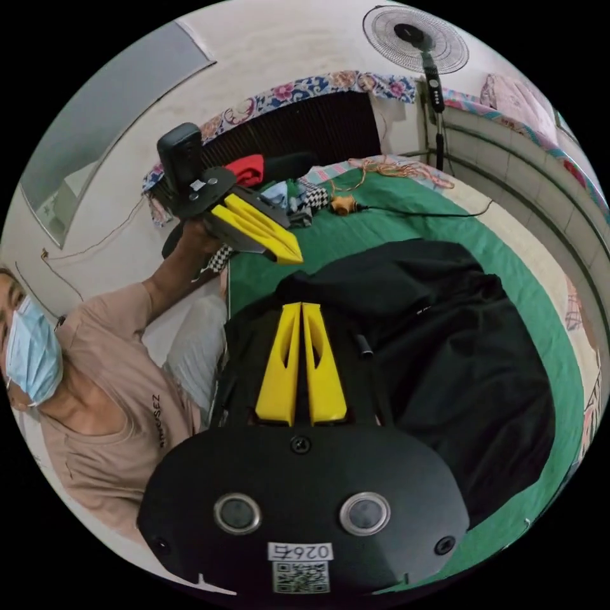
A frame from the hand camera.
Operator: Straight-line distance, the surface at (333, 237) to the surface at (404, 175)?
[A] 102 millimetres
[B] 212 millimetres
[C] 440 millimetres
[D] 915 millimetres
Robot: [C]
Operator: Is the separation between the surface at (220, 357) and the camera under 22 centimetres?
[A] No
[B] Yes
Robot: [A]
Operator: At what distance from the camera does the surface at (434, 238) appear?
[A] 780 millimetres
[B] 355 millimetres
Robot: [B]
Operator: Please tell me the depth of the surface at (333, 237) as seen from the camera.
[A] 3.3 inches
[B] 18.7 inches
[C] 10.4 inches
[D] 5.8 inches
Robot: [B]
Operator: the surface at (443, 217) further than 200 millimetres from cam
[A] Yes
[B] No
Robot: [A]
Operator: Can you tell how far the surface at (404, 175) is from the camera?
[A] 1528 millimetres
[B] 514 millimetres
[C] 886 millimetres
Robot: [B]
